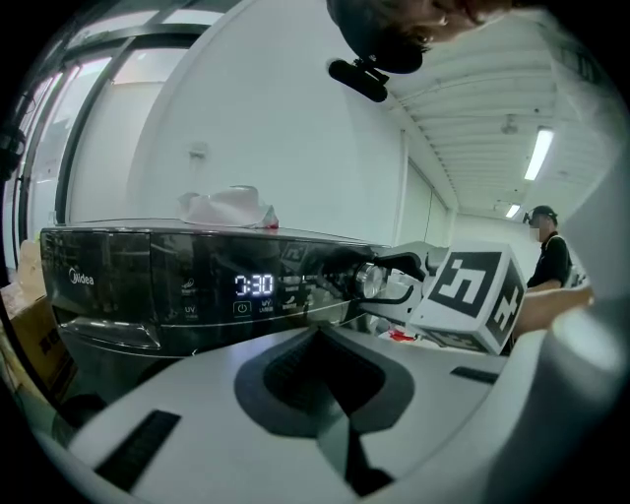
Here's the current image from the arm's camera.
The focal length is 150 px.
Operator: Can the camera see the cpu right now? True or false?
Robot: false
